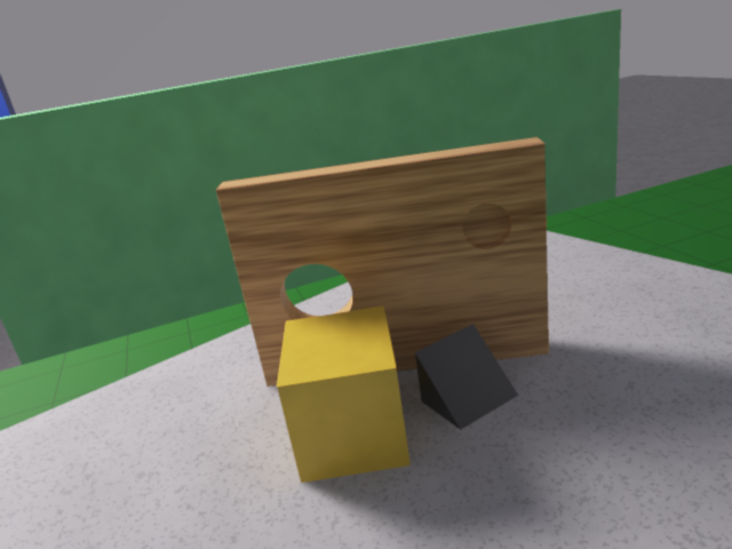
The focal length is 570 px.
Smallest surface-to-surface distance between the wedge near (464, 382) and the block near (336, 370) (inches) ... 0.6 in
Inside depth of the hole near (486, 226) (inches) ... 0.3 in
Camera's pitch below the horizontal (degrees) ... 24°
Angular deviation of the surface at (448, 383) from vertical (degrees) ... 46°
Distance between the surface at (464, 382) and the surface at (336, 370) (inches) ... 4.1 in
